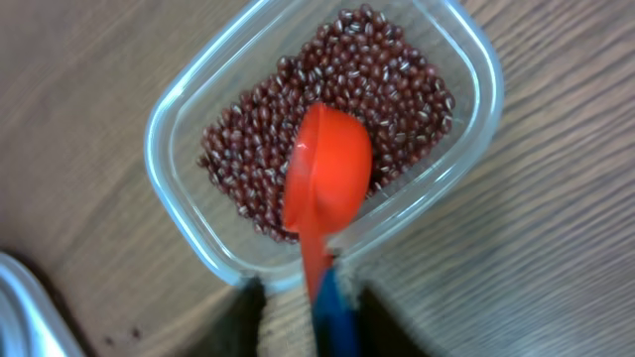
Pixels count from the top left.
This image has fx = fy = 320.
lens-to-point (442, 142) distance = 167 mm
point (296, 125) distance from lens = 187 mm
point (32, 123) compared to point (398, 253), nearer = point (398, 253)
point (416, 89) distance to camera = 170 mm
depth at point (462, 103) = 155 mm
